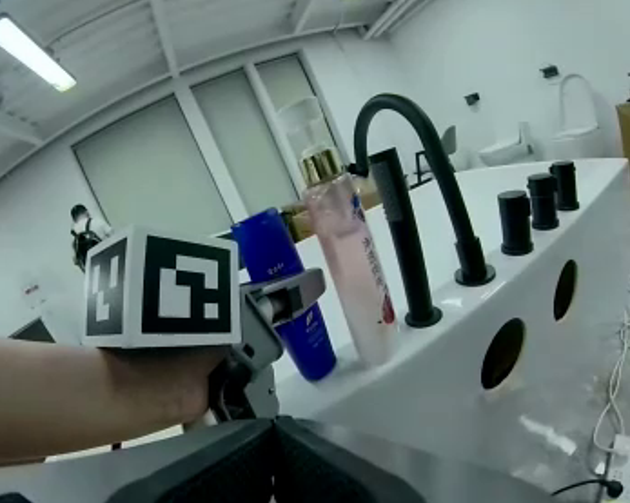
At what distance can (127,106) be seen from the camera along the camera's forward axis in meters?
2.837

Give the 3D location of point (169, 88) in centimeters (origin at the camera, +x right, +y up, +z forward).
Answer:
(-178.8, 215.8, 299.2)

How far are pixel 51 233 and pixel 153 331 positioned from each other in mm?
4153

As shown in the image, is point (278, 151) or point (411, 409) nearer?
point (411, 409)

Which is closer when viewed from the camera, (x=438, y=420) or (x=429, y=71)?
(x=438, y=420)

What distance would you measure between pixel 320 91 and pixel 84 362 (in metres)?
4.170

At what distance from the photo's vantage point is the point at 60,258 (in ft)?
8.805

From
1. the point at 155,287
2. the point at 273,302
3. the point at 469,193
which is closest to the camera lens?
the point at 155,287

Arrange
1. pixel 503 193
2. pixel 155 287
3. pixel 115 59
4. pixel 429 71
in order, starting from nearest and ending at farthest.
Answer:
pixel 155 287, pixel 503 193, pixel 115 59, pixel 429 71

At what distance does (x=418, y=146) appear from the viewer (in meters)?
4.106

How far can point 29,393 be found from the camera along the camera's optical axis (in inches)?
3.33

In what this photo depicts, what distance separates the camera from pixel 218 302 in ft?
0.454

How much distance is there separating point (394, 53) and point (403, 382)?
487.5 centimetres

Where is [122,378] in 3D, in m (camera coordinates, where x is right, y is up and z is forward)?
(-0.106, -0.070, 0.120)

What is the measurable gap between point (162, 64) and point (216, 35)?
29.73 inches

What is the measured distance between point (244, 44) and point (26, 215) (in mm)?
3625

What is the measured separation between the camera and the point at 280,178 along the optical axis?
3.709 metres

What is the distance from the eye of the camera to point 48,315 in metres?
2.621

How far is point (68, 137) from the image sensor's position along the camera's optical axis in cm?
258.1

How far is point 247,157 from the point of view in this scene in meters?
3.533

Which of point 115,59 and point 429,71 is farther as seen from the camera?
point 429,71

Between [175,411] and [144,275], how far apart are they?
9.2 centimetres

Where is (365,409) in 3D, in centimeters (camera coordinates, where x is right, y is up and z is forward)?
(5.4, -15.4, 24.5)
